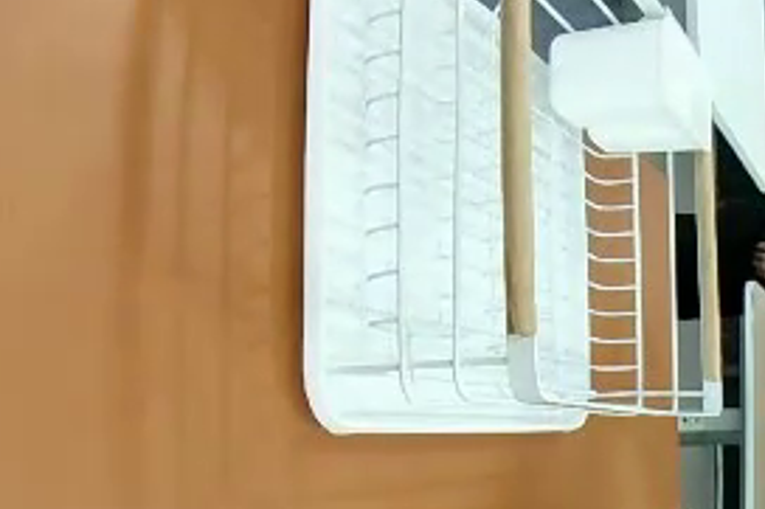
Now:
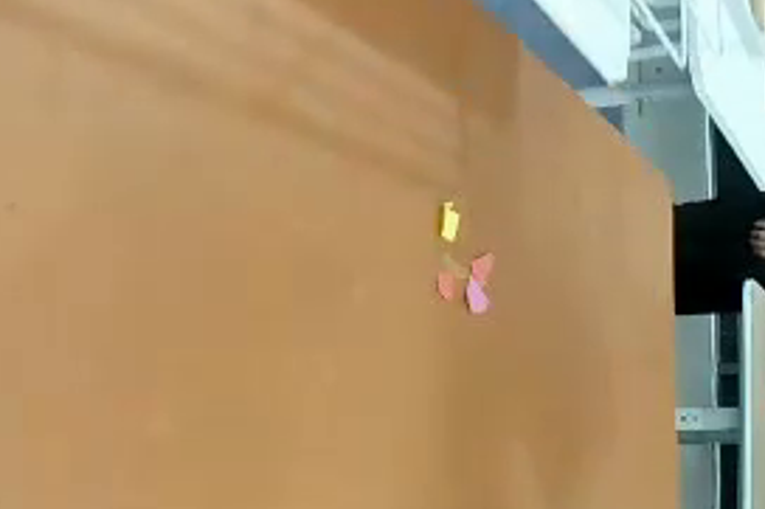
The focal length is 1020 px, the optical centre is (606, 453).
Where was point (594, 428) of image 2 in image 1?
[595, 431]
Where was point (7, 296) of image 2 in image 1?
[5, 302]
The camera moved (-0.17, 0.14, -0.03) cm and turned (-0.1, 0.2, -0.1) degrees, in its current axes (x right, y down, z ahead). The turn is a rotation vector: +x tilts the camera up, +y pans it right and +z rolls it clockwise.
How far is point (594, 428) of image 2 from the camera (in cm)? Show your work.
In image 1: (595, 431)
Lens distortion: small
With the camera's turn undone = (595, 431) rotated by (0.1, -0.2, 0.1) degrees = (591, 429)
Disparity in x = 591 - 594 = -3 px, too small to triangulate
Depth by eye ≈ 98.3 cm
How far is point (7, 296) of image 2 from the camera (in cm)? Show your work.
In image 1: (5, 302)
Lens distortion: too large to triangulate
Depth by eye ≈ 33.4 cm
